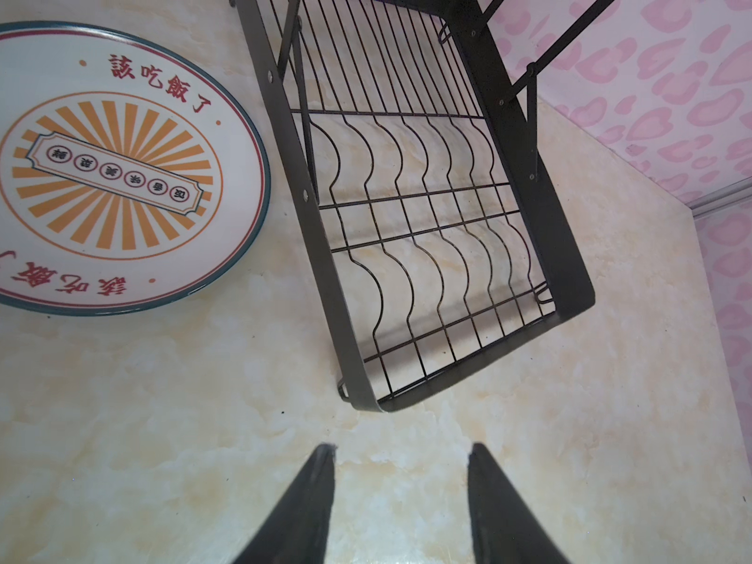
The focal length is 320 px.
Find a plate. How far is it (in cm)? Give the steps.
Position in the image: (114, 189)
Edges: (114, 31), (114, 313)
Apparent size = 313 - 31 = 282 px
True size: about 20.1 cm
Distance = focal length * true size / apparent size = 320 * 20.1 / 282 = 22.8 cm
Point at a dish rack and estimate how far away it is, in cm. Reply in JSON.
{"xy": [446, 261], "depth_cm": 34.4}
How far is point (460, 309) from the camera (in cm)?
33.7
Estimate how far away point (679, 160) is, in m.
0.661
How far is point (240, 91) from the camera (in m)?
0.293
